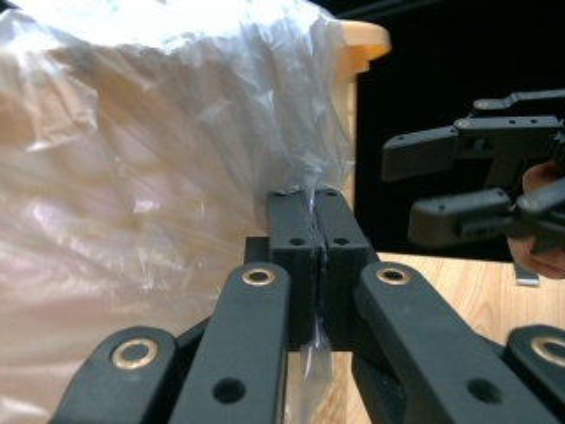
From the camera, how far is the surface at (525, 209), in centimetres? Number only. 16.5
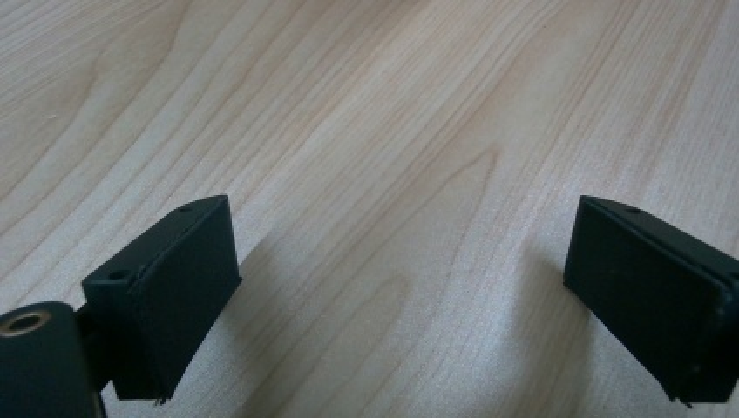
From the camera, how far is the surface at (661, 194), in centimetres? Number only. 11.1
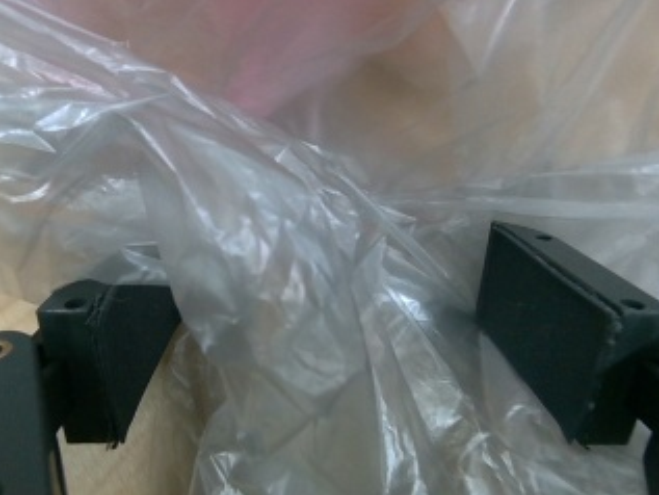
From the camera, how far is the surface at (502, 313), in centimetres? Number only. 11.0
